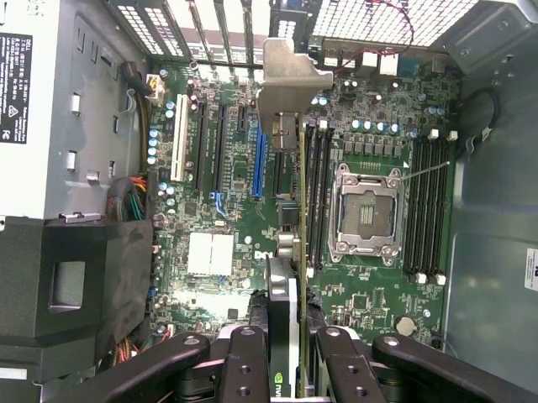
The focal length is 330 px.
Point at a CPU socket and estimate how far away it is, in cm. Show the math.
Location: (366, 201)
Edges: (364, 255), (368, 175)
Size in the image = √((368 - 364)² + (255 - 175)²) = 80 px
Physical size ≈ 8.4 cm
Depth = focal length · physical size / size in the image = 330 · 8.4 / 80 = 34.6 cm
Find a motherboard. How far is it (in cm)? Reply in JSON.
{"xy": [378, 129], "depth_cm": 34.2}
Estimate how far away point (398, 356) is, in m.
0.093
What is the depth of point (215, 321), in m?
0.344
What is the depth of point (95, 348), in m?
0.226
